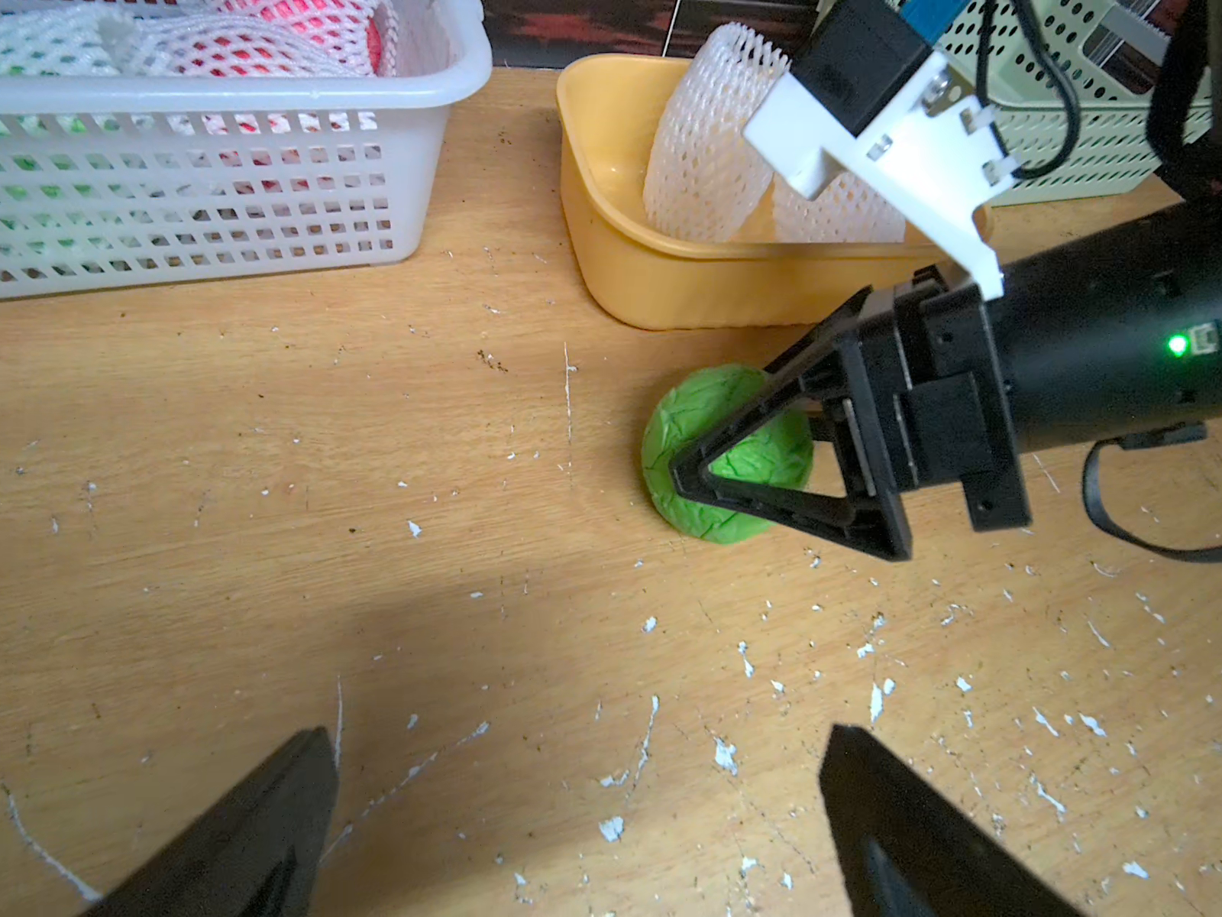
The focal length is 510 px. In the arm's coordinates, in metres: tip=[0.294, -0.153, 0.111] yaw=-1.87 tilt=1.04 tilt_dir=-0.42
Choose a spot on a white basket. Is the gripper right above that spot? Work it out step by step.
White basket: pixel (135, 179)
Spot straight below the gripper: (515, 780)
Gap right in the picture ≈ -0.162 m
Gap up in the picture ≈ 0.185 m
Picture right, in the arm's axes = (cos(yaw), sin(yaw)) = (cos(-1.87), sin(-1.87)) = (-0.295, -0.956)
Picture up, in the arm's axes = (-sin(yaw), cos(yaw)) = (0.956, -0.295)
Move = gap right × picture right + gap up × picture up = -0.162 × (-0.295, -0.956) + 0.185 × (0.956, -0.295) = (0.225, 0.100) m
Goal = tip + move = (0.294, -0.153) + (0.225, 0.100) = (0.519, -0.053) m
Length of the move = √(0.225² + 0.100²) = 0.246 m
Lined up (within 0.02 m)? 0.246 ≥ 0.02, so no
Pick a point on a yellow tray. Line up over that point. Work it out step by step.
Yellow tray: pixel (660, 281)
Spot straight below the gripper: (515, 780)
Gap right in the picture ≈ 0.058 m
Gap up in the picture ≈ 0.200 m
Picture right, in the arm's axes = (cos(yaw), sin(yaw)) = (cos(-1.87), sin(-1.87)) = (-0.295, -0.956)
Picture up, in the arm's axes = (-sin(yaw), cos(yaw)) = (0.956, -0.295)
Move = gap right × picture right + gap up × picture up = 0.058 × (-0.295, -0.956) + 0.200 × (0.956, -0.295) = (0.174, -0.114) m
Goal = tip + move = (0.294, -0.153) + (0.174, -0.114) = (0.468, -0.267) m
Length of the move = √(0.174² + (-0.114)²) = 0.208 m
Already lined up (within 0.02 m)? 0.208 ≥ 0.02, so no
